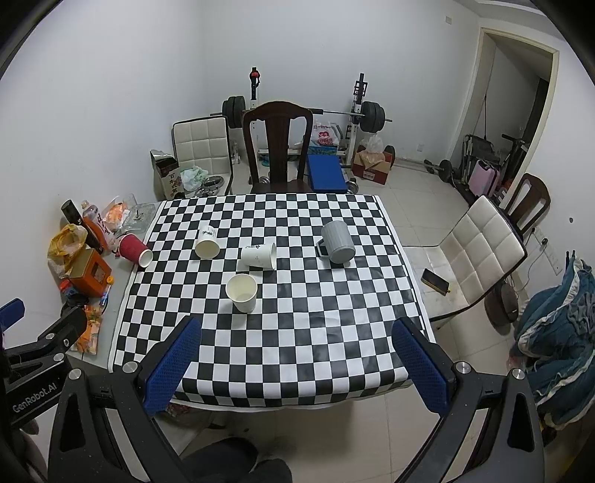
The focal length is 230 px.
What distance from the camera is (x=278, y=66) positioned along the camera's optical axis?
1647 millimetres

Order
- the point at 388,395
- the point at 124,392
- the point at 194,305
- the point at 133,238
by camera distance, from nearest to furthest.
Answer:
the point at 124,392, the point at 194,305, the point at 133,238, the point at 388,395

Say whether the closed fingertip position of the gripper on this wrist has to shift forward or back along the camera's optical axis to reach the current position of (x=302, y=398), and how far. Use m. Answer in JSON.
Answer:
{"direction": "forward", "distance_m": 0.307}

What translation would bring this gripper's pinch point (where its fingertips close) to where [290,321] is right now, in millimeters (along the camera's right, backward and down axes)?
(-13, -409, 132)

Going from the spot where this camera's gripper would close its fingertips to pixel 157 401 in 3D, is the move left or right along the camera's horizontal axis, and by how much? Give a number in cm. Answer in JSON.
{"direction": "left", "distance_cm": 5.7}

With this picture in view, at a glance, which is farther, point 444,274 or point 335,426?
point 444,274

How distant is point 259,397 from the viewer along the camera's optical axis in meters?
0.429

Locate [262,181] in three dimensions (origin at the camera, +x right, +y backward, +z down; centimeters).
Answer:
(-23.0, -151.0, -48.6)

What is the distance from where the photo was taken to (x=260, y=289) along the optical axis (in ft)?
1.942

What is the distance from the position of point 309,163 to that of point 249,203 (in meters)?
1.237

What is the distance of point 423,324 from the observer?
534 millimetres

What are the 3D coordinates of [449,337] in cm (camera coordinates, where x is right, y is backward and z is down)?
(99.7, -116.8, 55.2)

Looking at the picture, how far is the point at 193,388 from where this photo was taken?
41.6 centimetres

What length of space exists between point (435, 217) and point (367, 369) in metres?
2.007

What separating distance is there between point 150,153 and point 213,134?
0.443 meters

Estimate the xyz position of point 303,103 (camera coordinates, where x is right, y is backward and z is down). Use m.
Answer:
(0.074, -1.981, -1.523)

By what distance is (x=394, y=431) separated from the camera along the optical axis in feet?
2.715

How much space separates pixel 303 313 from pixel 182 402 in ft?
1.305

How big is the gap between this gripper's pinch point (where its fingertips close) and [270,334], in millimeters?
421

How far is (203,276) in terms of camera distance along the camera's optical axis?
60.7cm

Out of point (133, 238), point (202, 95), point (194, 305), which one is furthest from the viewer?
point (202, 95)

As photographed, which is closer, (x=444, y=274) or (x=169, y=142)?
(x=444, y=274)

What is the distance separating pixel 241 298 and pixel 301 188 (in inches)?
43.03

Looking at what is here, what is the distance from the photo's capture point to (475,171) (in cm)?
198.1

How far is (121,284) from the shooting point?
0.571 meters

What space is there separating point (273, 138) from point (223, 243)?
0.863 metres
